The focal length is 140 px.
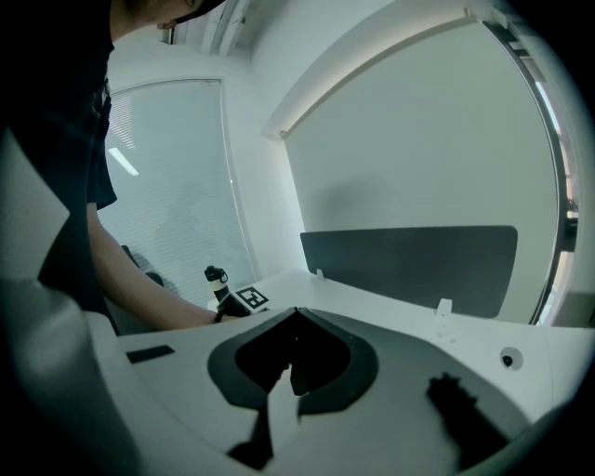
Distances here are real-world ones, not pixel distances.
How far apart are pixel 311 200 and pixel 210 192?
590 mm

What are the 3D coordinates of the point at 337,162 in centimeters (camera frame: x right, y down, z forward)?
(18.6, -35.1, 60.4)

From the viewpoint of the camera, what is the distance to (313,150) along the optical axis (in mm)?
703

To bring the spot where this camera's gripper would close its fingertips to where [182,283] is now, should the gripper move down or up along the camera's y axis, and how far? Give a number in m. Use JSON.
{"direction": "down", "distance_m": 0.200}

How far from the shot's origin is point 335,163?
2.033 feet

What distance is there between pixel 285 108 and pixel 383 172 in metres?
0.67

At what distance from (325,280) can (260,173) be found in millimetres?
741

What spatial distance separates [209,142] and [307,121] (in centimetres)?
59.3

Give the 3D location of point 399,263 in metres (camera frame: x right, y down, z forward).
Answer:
(0.295, 0.079, 0.356)

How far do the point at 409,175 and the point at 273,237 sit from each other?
0.76 m

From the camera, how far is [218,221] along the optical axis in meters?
0.72

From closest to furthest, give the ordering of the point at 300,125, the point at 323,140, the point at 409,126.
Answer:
the point at 409,126 < the point at 323,140 < the point at 300,125

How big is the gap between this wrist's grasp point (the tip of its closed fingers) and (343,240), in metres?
0.44

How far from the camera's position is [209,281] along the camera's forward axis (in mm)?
566

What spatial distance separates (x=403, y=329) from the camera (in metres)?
0.28

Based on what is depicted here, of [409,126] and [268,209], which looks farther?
[268,209]

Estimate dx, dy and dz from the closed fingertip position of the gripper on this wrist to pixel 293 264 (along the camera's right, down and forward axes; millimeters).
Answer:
(-29, 137, 838)

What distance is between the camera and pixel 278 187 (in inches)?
35.25

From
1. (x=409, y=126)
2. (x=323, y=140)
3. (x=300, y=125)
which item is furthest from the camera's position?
(x=300, y=125)

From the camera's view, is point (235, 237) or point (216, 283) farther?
point (235, 237)

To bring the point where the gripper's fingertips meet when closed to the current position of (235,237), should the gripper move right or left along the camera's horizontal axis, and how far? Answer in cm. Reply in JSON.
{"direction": "left", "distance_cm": 35.6}

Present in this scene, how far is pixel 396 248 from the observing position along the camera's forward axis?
1.162 ft

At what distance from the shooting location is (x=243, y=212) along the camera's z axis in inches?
30.81

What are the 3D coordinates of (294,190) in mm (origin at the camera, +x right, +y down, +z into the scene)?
(-30, -325, 951)

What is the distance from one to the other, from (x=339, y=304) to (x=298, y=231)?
59.1 cm

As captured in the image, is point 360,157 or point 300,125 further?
point 300,125

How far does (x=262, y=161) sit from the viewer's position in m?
0.84
